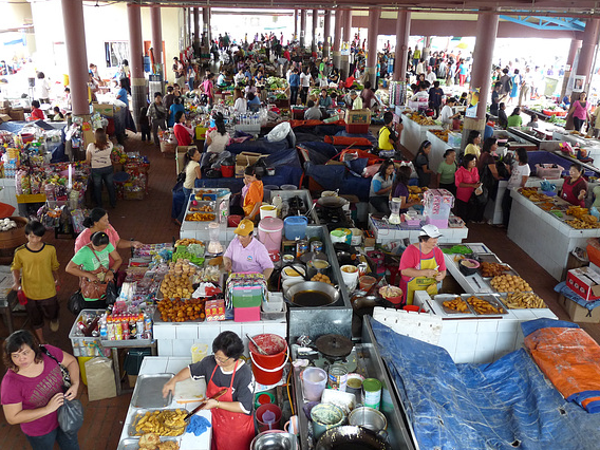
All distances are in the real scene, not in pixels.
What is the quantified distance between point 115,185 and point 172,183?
1588 mm

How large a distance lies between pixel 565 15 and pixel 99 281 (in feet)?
32.1

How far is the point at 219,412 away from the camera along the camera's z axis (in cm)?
417

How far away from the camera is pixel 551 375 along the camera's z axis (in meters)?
4.95

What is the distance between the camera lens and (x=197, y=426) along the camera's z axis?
4.12 metres

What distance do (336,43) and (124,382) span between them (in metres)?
30.6

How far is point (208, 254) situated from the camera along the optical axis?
651 cm

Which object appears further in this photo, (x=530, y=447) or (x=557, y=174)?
(x=557, y=174)

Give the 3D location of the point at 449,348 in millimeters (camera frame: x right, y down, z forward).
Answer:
(1577, 1299, 5762)

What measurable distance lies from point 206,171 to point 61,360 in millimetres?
6273

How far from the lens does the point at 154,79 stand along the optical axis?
1845 cm

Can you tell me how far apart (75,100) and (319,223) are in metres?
7.75

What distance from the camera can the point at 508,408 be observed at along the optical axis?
4998 mm

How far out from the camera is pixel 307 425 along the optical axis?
4348 millimetres

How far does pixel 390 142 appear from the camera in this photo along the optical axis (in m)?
11.8

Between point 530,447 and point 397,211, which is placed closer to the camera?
point 530,447

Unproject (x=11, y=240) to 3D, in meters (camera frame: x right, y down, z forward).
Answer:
(-3.86, 0.20, 7.18)

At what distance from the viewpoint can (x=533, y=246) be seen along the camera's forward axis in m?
9.18

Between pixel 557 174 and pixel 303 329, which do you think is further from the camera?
pixel 557 174

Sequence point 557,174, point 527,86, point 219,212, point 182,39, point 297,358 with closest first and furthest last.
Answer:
point 297,358 < point 219,212 < point 557,174 < point 527,86 < point 182,39

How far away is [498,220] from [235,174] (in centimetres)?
509

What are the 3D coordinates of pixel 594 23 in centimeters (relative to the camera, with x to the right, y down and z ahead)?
(1117, -764, 2083)

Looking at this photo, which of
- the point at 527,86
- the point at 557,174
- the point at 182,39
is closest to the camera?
the point at 557,174
